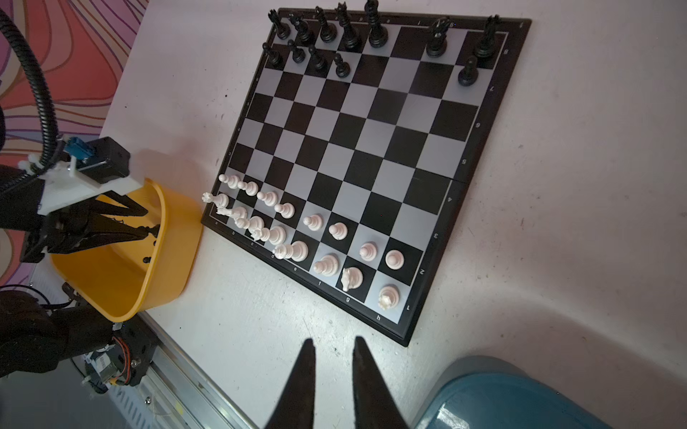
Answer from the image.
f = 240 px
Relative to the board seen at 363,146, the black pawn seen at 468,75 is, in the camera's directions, 0.087 meters right, 0.049 meters up and 0.036 meters back.
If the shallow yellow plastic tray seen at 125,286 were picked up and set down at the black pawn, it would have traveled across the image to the right.
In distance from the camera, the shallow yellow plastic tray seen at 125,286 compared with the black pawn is farther.
